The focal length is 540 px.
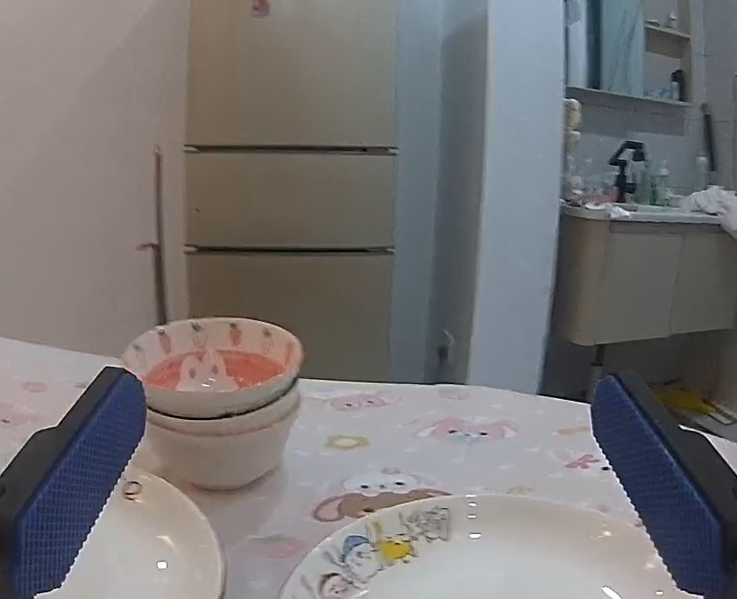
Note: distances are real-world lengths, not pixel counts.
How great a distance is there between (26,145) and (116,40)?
0.49 meters

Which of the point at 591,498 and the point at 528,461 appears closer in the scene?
the point at 591,498

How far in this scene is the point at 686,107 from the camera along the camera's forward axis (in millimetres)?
1858

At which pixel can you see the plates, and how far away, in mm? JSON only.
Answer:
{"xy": [137, 581], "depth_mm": 224}

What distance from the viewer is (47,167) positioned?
1595mm

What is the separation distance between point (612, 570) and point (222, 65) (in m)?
1.24

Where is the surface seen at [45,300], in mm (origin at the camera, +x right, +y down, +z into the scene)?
(-1167, 43, 1705)

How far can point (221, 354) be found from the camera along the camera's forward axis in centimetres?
39.9

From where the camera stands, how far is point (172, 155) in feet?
4.70

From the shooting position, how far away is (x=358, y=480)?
362 mm

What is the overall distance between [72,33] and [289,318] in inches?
49.81

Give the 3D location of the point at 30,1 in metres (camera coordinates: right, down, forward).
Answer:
(-1.234, -1.014, 1.430)

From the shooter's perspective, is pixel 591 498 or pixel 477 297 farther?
pixel 477 297

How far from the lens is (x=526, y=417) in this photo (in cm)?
45.8

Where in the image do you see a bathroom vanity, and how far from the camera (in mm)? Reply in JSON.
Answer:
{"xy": [649, 273], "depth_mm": 1527}

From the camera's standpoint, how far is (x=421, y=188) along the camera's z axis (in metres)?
1.81

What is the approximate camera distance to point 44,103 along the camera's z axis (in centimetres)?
153.9

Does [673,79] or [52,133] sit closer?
[52,133]

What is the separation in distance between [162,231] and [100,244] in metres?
0.38
